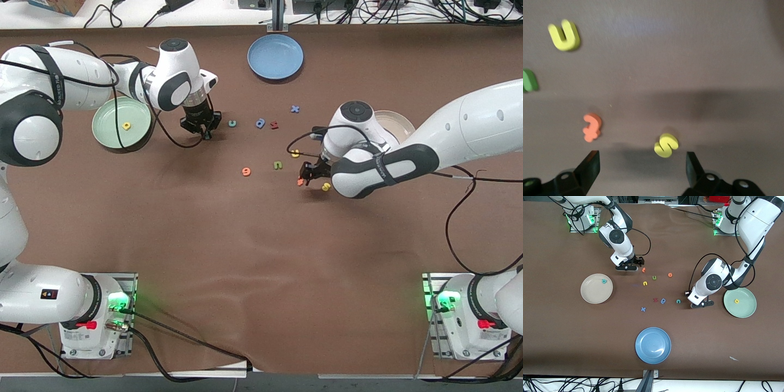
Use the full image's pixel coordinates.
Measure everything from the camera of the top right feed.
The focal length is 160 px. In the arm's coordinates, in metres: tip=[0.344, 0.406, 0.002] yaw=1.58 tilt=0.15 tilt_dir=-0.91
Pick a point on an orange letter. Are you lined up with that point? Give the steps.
Orange letter: pixel (592, 127)
Going straight down, the gripper lands at: (646, 149)
Offset right in the picture ≈ -0.057 m
Offset up in the picture ≈ 0.028 m
Picture right, in the arm's axes = (cos(yaw), sin(yaw)) = (cos(1.58), sin(1.58)) = (-0.009, 1.000)
Picture up, in the arm's axes = (-sin(yaw), cos(yaw)) = (-1.000, -0.009)
Move = offset right · picture right + offset up · picture up = -0.057 · (-0.009, 1.000) + 0.028 · (-1.000, -0.009) = (-0.027, -0.057) m
Target = tip + move = (0.344, 0.406) + (-0.027, -0.057) = (0.317, 0.349) m
Length of the move = √((-0.027)² + (-0.057)²) = 0.063 m
Lined up (within 0.02 m)? 0.063 ≥ 0.02, so no
